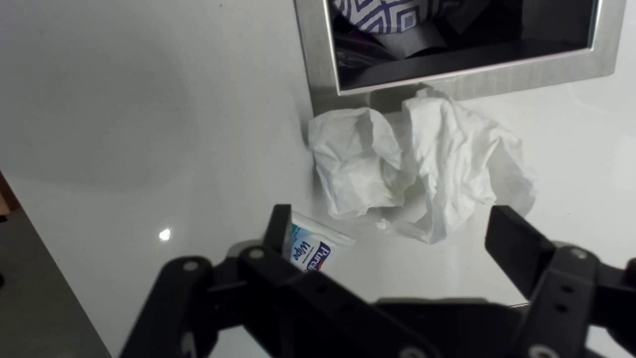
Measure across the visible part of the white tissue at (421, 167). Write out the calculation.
True size ≈ 12.3 cm
Edges: (324, 190), (521, 145)
Size in the image = √((521 - 324)² + (190 - 145)²) = 202 px
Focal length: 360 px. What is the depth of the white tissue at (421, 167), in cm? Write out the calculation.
Distance = focal length × true size / size in the image = 360 × 12.3 / 202 = 21.9 cm
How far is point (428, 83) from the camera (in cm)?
22.3
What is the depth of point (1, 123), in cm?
21.9
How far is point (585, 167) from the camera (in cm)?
25.6
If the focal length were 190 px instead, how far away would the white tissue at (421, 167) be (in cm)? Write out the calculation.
Distance = focal length × true size / size in the image = 190 × 12.3 / 202 = 11.6 cm
